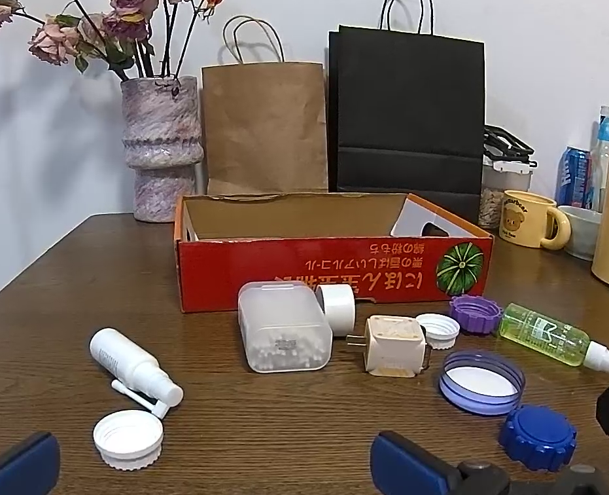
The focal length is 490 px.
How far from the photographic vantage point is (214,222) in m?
0.664

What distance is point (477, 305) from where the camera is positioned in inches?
18.13

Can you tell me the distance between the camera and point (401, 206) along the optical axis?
28.22 inches

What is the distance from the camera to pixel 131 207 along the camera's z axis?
0.890m

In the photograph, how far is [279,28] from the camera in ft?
2.699

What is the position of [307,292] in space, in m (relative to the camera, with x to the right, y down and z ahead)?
(0.003, 0.037, 0.407)

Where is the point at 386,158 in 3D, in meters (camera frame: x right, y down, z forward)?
(0.137, -0.147, 0.791)

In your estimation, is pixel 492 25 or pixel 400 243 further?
pixel 492 25

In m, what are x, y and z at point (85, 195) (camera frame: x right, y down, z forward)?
(-0.416, -0.109, 0.872)

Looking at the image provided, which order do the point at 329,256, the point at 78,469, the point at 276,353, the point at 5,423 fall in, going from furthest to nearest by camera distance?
the point at 329,256 > the point at 276,353 > the point at 5,423 > the point at 78,469

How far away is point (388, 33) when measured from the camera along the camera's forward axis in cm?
74.4

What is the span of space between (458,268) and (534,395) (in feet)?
0.608

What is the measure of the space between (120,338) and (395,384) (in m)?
0.210

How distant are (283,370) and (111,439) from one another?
147 millimetres

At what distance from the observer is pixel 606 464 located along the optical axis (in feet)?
0.860

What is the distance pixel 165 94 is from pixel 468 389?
614 mm

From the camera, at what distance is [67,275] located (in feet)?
1.780

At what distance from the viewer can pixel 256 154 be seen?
2.679ft

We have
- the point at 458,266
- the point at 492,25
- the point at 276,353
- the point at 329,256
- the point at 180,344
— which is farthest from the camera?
the point at 492,25

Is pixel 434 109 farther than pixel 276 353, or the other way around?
pixel 434 109

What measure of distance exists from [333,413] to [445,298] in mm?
246

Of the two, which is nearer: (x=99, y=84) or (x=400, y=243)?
(x=400, y=243)

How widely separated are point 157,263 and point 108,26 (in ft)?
1.161
